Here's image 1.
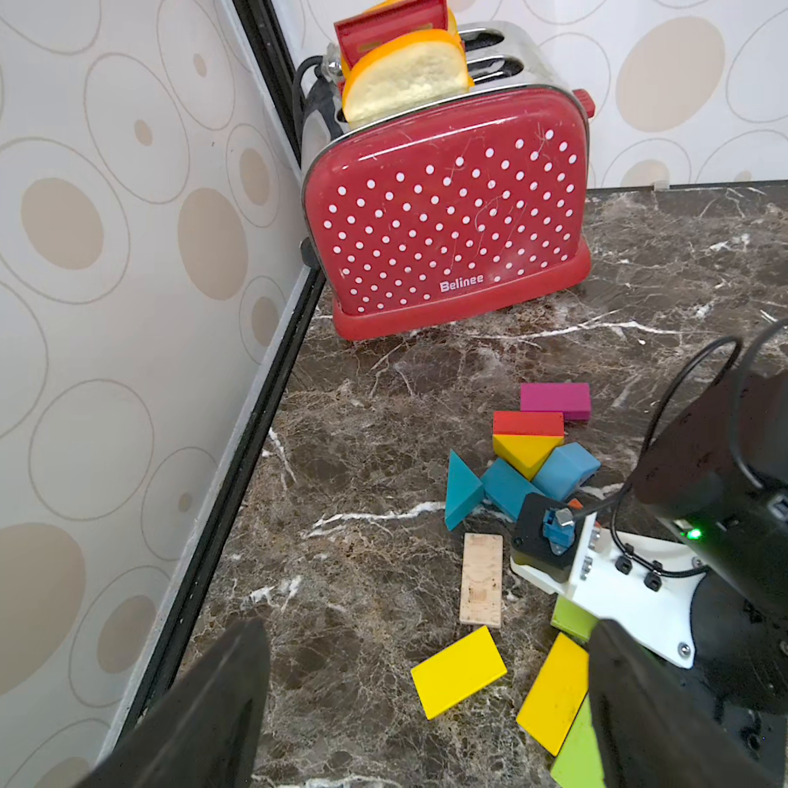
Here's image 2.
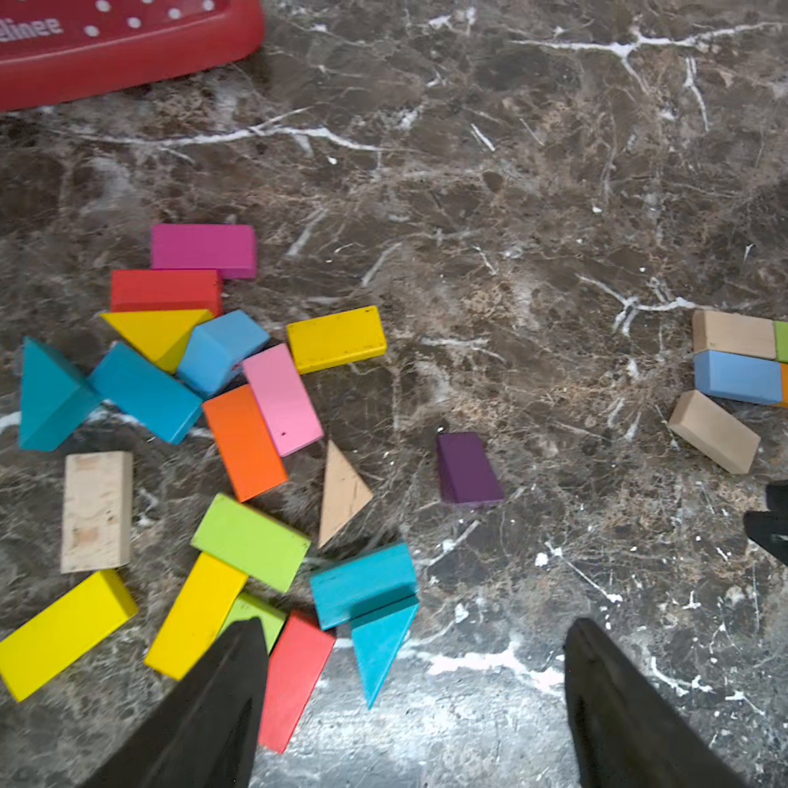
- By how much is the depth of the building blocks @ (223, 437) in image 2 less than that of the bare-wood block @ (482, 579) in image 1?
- 65 millimeters
